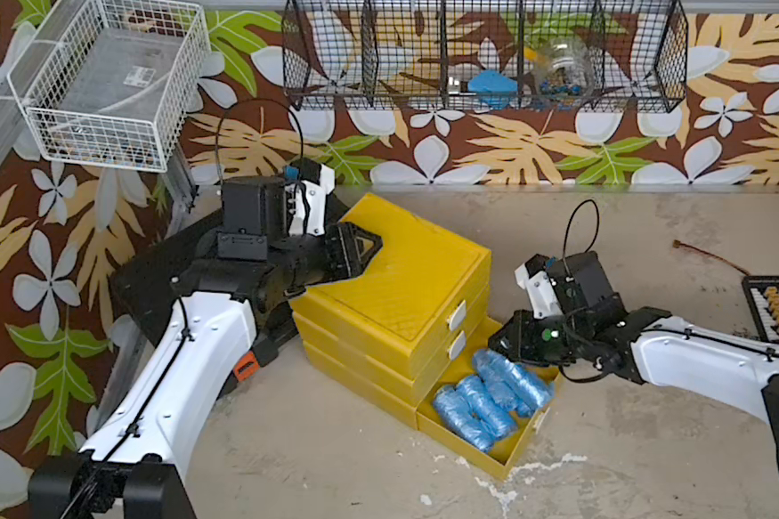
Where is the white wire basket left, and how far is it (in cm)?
(105, 75), 87.1 cm
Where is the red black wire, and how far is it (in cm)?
(677, 243), 115.4 cm
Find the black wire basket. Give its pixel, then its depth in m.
(406, 36), 0.982 m
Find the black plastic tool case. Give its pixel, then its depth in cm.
(274, 295), 64.1 cm
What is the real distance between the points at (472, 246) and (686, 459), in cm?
42.5
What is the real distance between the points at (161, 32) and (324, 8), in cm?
24.6
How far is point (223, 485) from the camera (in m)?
0.90
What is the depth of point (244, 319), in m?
0.58
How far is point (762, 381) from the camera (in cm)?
53.7
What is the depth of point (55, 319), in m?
0.89
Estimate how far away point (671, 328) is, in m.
0.68
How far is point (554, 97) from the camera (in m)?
0.95
